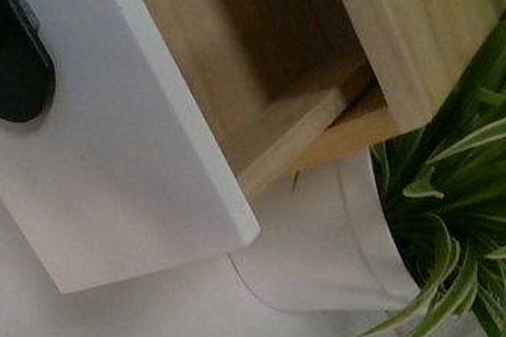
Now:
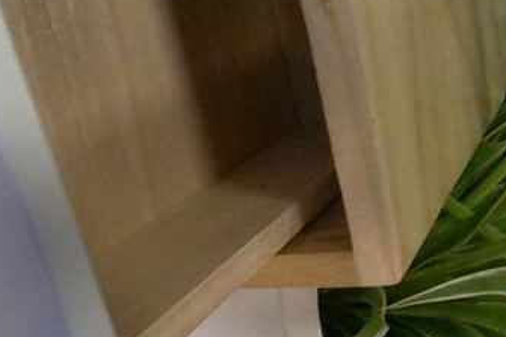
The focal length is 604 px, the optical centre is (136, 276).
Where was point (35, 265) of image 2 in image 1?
[162, 102]
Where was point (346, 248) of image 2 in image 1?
[382, 105]
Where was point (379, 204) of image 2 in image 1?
[402, 66]
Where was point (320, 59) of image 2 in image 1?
out of view
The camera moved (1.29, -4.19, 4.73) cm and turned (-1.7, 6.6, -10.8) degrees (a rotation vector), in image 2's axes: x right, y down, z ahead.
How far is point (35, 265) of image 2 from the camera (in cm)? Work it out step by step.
Match in image 1: (162, 102)
Lens distortion: small
With the camera's turn undone = (162, 102) rotated by (1.7, -6.6, 10.8) degrees = (127, 84)
Parallax in y = 84 - 265 = -181 px
Pixels from centre = 84 - 276 = -192 px
Depth = (focal length × move down - pixels from centre × move ahead) / parallax = (604 × (-4.19) - (-192) × 4.73) / (-181) = (-2530.76 - (-908.16)) / (-181) = -1622.6 / (-181) = 9.0 cm
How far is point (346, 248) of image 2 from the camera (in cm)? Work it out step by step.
Match in image 1: (382, 105)
Lens distortion: small
With the camera's turn undone = (382, 105) rotated by (1.7, -6.6, 10.8) degrees = (334, 134)
Parallax in y = 134 - 248 = -114 px
Pixels from centre = 134 - 276 = -142 px
Depth = (focal length × move down - pixels from centre × move ahead) / parallax = (604 × (-4.19) - (-142) × 4.73) / (-114) = (-2530.76 - (-671.66)) / (-114) = -1859.1 / (-114) = 16.3 cm
